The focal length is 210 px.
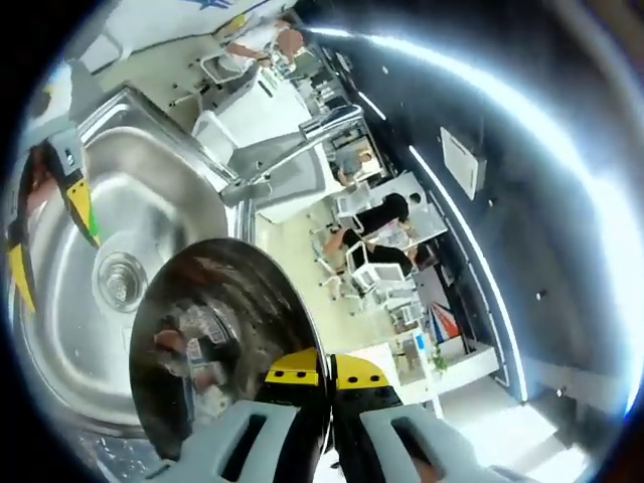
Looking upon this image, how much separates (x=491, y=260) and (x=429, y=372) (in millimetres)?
2286

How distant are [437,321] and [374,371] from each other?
18.477 ft

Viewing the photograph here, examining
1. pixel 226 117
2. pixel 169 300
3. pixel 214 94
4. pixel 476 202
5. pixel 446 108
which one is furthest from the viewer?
pixel 476 202

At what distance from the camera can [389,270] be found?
224.4 centimetres

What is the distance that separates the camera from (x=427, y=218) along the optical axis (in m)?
4.12

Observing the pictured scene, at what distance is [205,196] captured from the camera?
1.232ft

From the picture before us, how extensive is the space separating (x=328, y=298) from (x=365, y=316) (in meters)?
1.28

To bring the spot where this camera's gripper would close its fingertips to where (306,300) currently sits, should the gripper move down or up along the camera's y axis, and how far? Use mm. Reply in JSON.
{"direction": "down", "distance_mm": 490}

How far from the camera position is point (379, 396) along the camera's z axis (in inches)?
2.48

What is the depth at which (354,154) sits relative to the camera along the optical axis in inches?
153.42

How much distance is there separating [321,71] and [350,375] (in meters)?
6.38

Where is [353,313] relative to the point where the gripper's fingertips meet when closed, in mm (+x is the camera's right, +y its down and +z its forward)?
(307, 956, 3032)

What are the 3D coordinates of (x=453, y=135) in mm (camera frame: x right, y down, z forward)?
(1735, -1619, 2407)

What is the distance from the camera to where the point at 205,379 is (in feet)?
0.41

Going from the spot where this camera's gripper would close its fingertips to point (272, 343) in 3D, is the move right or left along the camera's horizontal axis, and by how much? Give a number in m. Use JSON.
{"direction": "left", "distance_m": 0.055}

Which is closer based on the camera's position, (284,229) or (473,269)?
(284,229)

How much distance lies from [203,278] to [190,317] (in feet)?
0.14

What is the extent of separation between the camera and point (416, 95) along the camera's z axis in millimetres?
2778

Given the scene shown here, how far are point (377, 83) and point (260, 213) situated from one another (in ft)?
13.72

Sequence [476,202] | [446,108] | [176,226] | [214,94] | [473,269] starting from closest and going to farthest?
[176,226] → [214,94] → [446,108] → [476,202] → [473,269]

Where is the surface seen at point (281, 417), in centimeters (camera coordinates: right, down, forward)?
(-1.6, 5.2, 4.9)

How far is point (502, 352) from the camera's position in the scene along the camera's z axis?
3270 mm

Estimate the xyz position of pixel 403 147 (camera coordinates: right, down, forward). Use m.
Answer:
(1.682, -2.406, 4.530)

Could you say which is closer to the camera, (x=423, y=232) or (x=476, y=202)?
(x=476, y=202)

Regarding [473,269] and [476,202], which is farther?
[473,269]

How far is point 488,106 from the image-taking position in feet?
4.93

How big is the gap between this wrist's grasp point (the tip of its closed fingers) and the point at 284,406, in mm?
78
